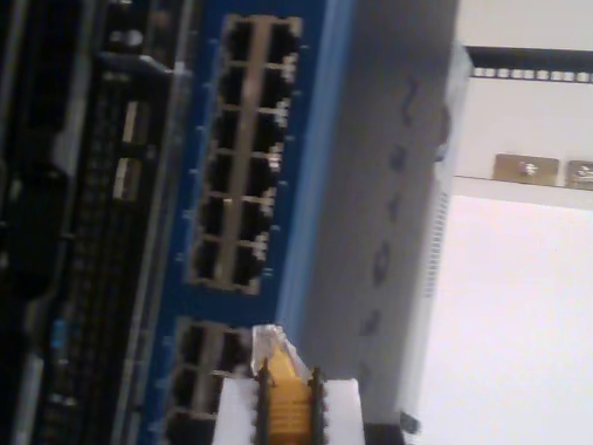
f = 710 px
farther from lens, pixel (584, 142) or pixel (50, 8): pixel (584, 142)
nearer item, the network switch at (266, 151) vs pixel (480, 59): network switch at (266, 151)
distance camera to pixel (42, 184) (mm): 236
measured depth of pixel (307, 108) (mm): 224
